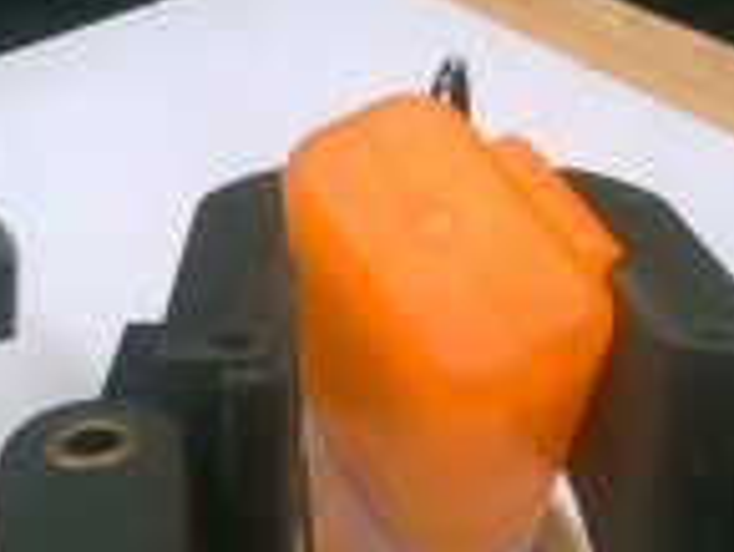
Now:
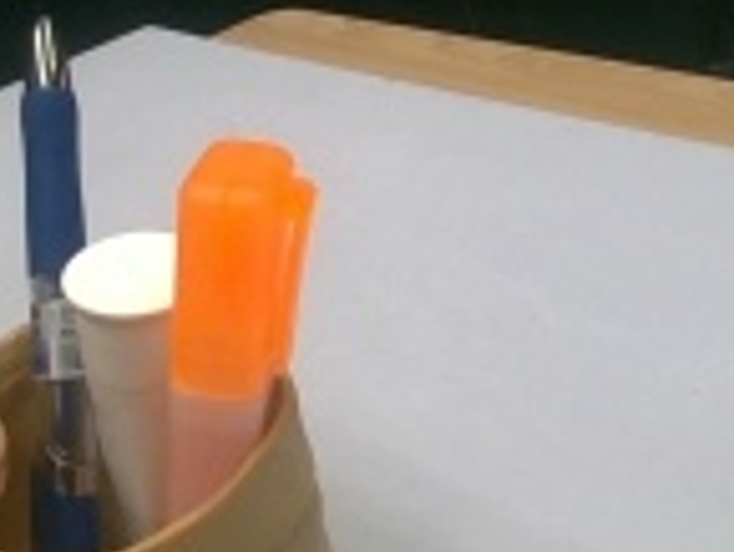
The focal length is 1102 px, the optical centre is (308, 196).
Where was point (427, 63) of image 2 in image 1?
[616, 41]
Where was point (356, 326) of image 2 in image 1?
hidden
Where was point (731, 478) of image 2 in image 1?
out of view
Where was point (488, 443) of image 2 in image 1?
hidden
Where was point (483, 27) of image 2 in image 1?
out of view
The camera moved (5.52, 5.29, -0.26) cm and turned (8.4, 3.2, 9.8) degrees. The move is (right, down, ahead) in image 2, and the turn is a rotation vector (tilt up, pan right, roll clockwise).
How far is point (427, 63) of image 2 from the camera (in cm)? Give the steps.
Match in image 1: (616, 41)
Lens distortion: small
Corrected for the turn = (616, 41) rotated by (-8.4, -3.2, -9.8) degrees = (531, 160)
Parallax in x = 531 - 427 = 104 px
Pixels from centre = 531 - 308 = 223 px
Depth = (focal length · move right - pixels from centre · move ahead) / parallax = (1102 · 5.52 - 223 · (-0.26)) / 104 = (6083.04 - (-57.98)) / 104 = 6141.02 / 104 = 59.0 cm
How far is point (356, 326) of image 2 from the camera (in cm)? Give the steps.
Match in image 1: hidden, so can't triangulate
Depth ≈ 34.9 cm
